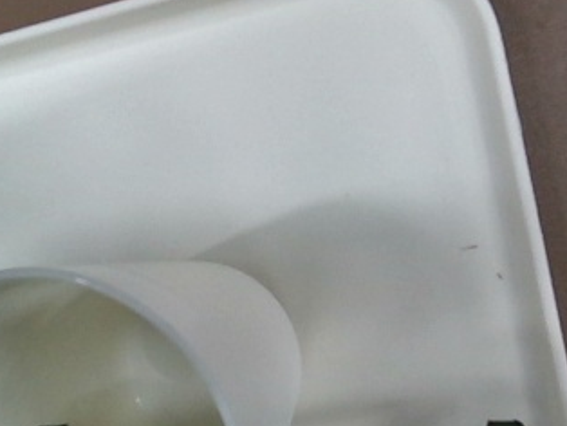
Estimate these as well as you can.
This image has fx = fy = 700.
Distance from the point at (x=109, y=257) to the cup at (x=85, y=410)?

4.3 cm

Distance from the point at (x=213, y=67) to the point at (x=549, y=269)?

10.7 cm

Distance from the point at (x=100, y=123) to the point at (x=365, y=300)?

9.1 cm

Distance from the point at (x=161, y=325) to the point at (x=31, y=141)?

10.3 cm

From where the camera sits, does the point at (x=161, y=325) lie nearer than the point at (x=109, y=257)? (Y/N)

Y

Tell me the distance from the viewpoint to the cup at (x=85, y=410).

18.8 cm

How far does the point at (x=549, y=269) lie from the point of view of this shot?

18.2 cm

